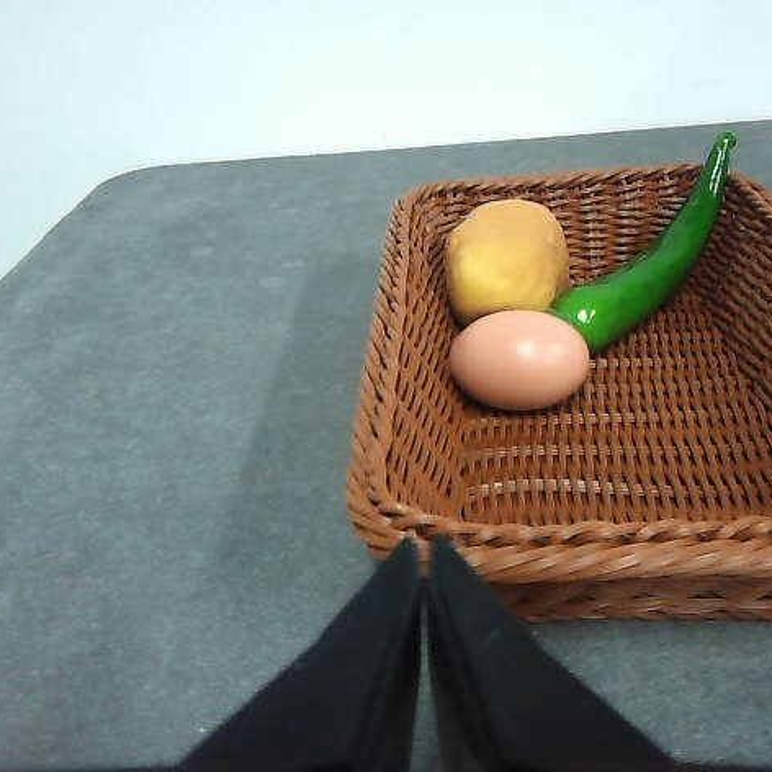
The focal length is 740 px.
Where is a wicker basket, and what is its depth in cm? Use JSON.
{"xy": [643, 552], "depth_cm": 19.3}
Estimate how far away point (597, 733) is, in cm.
7.1
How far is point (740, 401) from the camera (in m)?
0.33
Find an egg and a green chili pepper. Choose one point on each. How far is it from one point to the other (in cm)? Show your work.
Egg: pixel (519, 359), depth ≈ 30.5 cm
Green chili pepper: pixel (650, 265), depth ≈ 37.2 cm
Gap in the image plane ≈ 8.8 cm
Depth gap = 37.2 − 30.5 = 6.7 cm
Straight-line distance = √(gap in the image plane² + depth gap²) = √(8.8² + 6.7²) = 11.1 cm
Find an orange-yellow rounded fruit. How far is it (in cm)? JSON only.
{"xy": [509, 257], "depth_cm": 34.5}
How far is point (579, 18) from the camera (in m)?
0.64
